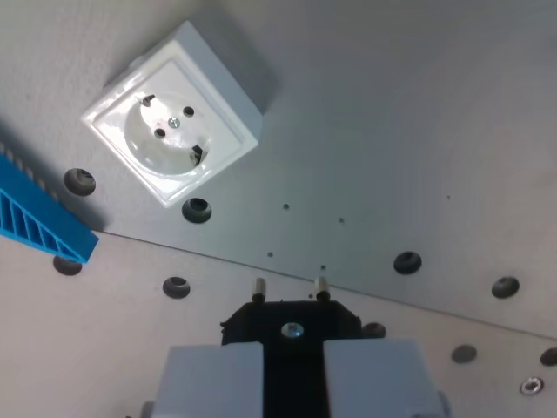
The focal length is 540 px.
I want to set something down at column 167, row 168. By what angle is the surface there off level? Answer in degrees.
65°

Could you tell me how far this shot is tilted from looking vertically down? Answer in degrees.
28°

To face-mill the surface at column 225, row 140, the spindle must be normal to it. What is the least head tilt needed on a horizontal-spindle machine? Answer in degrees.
86°

